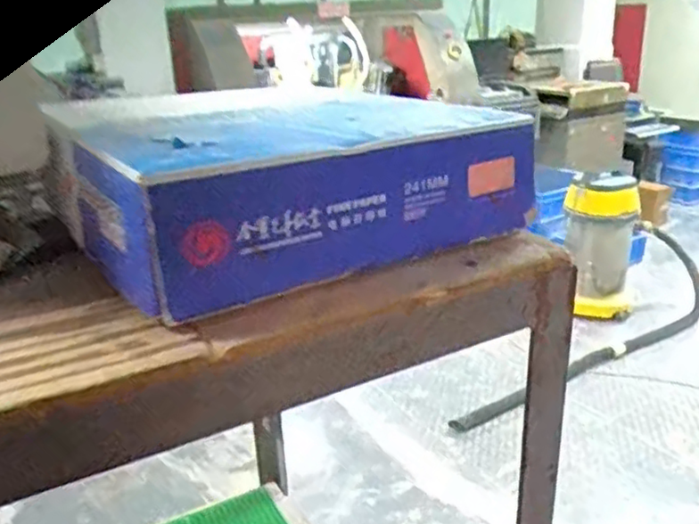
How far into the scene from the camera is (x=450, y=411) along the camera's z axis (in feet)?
8.849

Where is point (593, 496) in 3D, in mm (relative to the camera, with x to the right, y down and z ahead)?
(829, 799, 2211)

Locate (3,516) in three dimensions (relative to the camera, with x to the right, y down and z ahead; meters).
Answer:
(-1.106, 0.813, 2.077)

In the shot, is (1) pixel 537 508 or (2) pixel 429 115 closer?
(2) pixel 429 115

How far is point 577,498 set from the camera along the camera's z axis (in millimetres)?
2200

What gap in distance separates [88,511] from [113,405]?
221.5cm

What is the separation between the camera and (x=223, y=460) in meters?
2.371

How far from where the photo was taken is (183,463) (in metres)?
2.285

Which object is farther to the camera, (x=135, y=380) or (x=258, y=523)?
(x=258, y=523)

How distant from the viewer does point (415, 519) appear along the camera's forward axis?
2135 millimetres

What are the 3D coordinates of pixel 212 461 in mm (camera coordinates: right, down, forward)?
(-492, 716, 2339)

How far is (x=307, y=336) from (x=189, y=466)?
7.071 ft

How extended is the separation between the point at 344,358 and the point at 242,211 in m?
0.096

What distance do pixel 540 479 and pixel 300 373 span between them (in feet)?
0.780

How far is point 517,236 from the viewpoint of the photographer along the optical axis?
440 millimetres

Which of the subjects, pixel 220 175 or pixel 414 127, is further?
pixel 414 127

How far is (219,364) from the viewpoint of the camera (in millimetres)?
316

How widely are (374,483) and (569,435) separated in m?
0.778

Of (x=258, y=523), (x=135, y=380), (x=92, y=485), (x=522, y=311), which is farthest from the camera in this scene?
(x=92, y=485)

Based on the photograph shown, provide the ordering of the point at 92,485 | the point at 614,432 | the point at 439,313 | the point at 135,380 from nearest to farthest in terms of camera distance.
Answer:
1. the point at 135,380
2. the point at 439,313
3. the point at 92,485
4. the point at 614,432

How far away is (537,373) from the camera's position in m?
0.443

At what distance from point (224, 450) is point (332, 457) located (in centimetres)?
45.4

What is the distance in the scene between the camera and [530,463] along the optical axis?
0.466 metres
